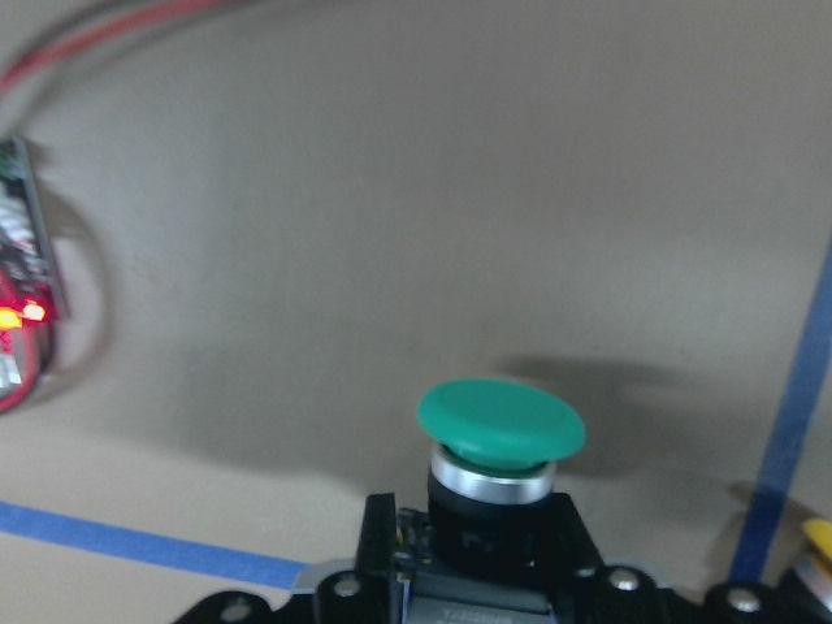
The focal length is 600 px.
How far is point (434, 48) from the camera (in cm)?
17.1
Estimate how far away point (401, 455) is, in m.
0.191
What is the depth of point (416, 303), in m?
0.182
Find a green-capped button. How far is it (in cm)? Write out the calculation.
Position in the image: (501, 425)
Edge pixels: (420, 425), (583, 425)
Apparent size = 583 - 420 = 163 px
Real size ~ 4.0 cm
Depth = focal length * real size / apparent size = 600 * 4.0 / 163 = 14.7 cm
